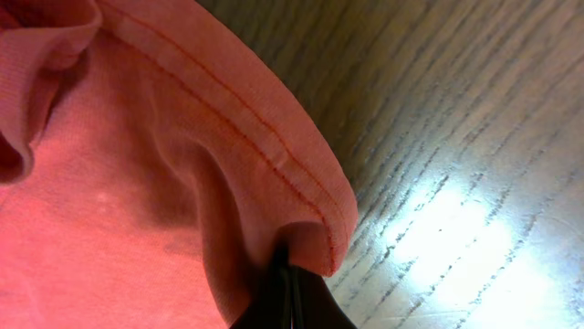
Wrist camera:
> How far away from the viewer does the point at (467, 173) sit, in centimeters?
8.1 cm.
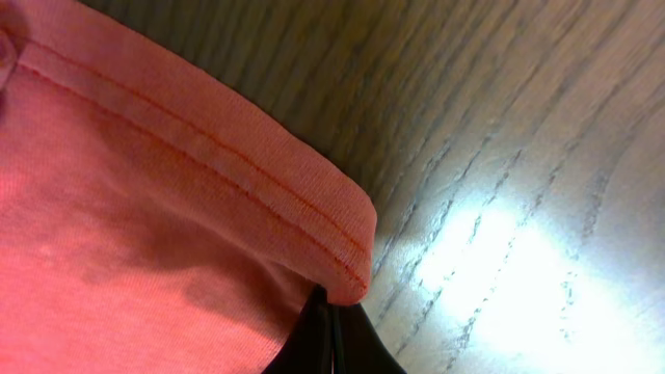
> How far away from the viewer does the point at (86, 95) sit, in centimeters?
8.3 cm.
